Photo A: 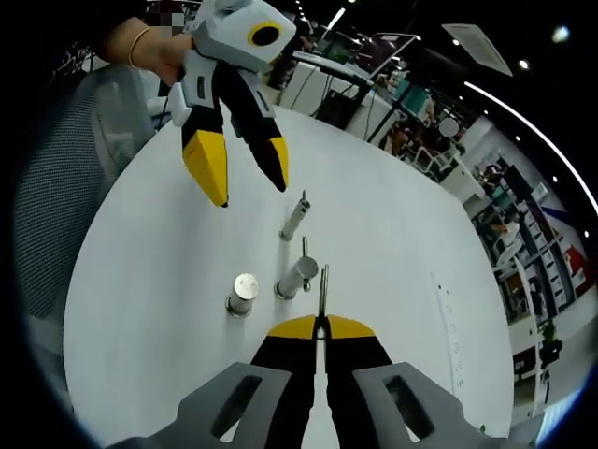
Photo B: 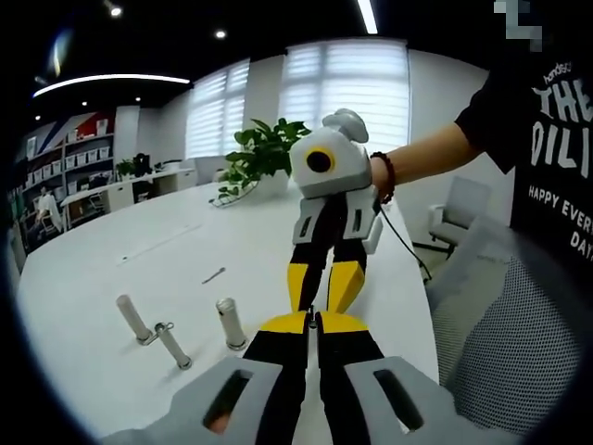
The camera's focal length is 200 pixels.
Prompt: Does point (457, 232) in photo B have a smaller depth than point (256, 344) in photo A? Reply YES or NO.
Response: NO

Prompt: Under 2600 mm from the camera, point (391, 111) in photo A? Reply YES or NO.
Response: YES

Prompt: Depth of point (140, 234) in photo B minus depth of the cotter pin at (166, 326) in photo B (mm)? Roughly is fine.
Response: ~292 mm

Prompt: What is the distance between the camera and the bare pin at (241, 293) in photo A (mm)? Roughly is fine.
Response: ~124 mm

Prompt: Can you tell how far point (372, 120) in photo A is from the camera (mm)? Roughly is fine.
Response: ~1692 mm

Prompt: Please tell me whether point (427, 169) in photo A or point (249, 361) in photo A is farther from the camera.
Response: Point (427, 169) in photo A

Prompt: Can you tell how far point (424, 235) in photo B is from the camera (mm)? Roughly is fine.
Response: ~2189 mm

